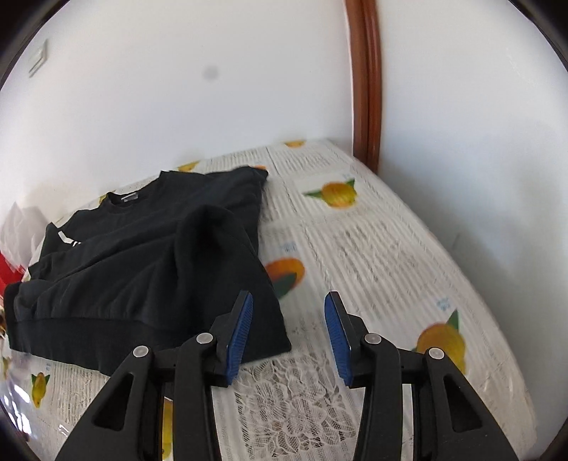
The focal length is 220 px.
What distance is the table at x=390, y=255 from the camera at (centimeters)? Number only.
22.3
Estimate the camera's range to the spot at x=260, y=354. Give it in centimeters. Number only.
15.3
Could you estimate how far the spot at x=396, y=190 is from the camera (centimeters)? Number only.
46.3
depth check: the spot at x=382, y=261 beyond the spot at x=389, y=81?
no
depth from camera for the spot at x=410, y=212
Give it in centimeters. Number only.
27.3
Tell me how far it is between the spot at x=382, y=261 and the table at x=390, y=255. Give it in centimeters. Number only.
1.3
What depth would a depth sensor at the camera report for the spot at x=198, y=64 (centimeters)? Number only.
31.0
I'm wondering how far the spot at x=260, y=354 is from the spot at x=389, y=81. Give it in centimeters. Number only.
52.3
